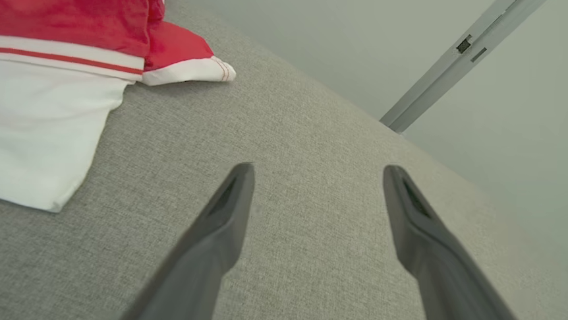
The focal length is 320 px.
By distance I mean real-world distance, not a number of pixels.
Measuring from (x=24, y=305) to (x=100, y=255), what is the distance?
0.111 feet

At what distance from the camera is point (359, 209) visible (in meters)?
0.277

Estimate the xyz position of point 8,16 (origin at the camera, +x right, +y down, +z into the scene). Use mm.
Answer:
(-160, -84, 188)

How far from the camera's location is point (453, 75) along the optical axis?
2.238 ft

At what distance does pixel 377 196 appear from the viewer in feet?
0.999

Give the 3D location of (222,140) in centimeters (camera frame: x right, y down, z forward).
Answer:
(-4.6, -1.5, 24.6)

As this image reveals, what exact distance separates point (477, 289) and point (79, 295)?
159mm

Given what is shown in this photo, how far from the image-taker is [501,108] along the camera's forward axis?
2.320ft

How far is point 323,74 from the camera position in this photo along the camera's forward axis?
0.716 m

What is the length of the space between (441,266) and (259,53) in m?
0.354

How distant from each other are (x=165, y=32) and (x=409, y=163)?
313mm

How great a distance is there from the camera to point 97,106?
202 millimetres

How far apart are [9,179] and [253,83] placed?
0.212 metres

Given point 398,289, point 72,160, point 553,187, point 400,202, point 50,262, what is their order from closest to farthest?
point 400,202 < point 50,262 < point 72,160 < point 398,289 < point 553,187

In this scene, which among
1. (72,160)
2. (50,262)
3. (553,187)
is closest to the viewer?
(50,262)

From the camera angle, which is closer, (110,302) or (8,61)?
(110,302)

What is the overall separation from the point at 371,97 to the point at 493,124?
0.990 feet

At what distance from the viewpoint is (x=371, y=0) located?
61.0 cm

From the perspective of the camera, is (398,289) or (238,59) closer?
(398,289)

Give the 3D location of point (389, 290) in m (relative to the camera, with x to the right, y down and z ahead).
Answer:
(0.079, 0.098, 0.236)

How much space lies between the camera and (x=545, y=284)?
1.273ft

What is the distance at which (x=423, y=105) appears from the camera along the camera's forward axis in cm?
73.7

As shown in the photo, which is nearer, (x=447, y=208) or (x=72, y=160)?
(x=72, y=160)
